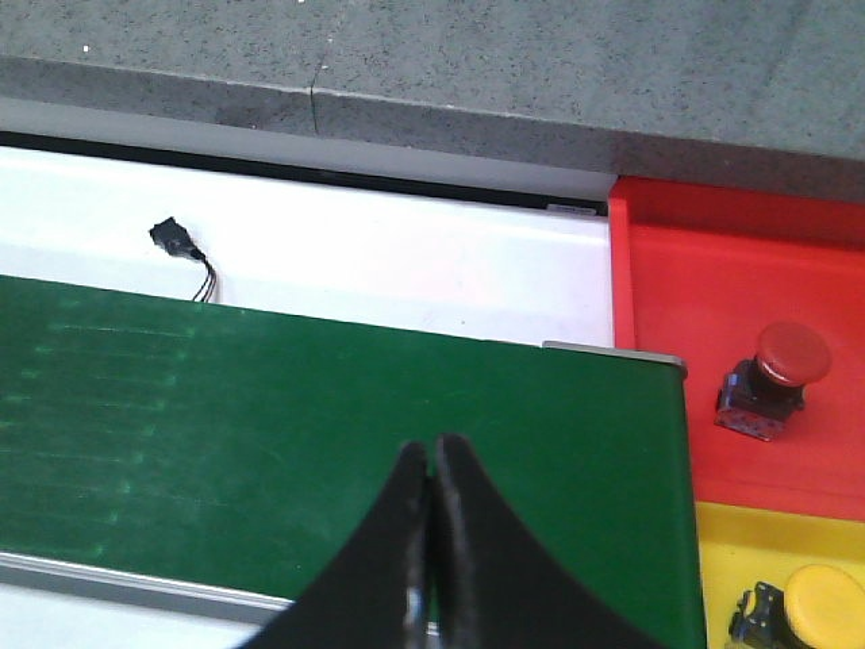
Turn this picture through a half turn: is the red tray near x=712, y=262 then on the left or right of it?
Left
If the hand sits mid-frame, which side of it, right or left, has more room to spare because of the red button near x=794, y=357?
Left
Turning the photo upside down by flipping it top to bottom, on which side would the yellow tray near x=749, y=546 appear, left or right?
Right
